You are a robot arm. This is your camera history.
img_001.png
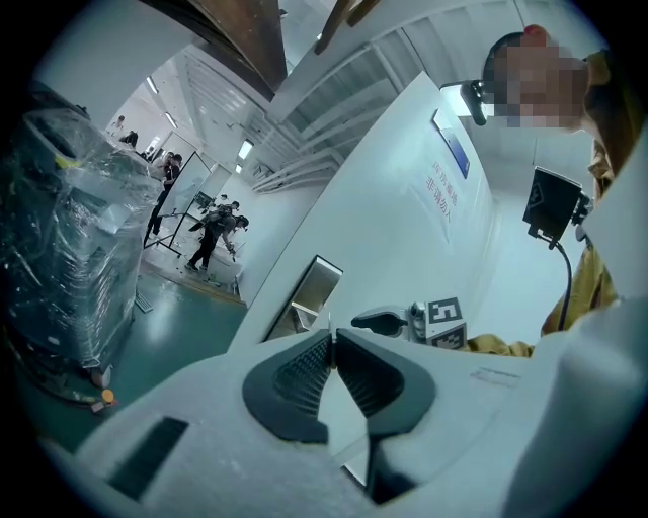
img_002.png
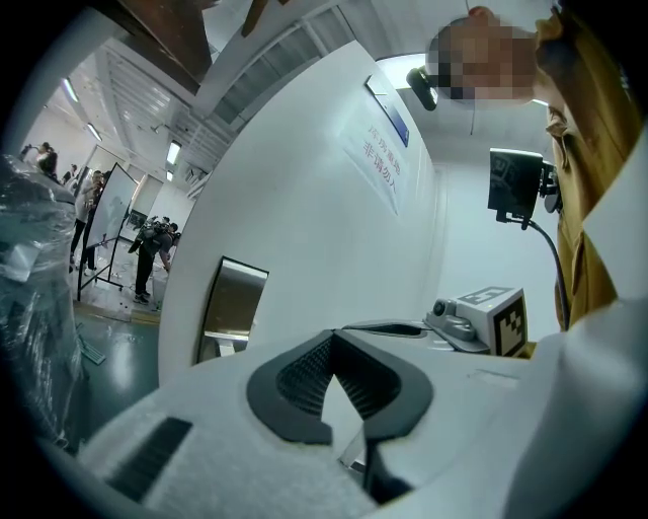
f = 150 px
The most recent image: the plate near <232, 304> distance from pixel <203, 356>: 3.5 inches.
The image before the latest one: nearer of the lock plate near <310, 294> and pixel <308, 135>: The lock plate near <310, 294>.
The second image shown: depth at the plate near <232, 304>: 7.0 inches.
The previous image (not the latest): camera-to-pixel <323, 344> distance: 3.5 inches.
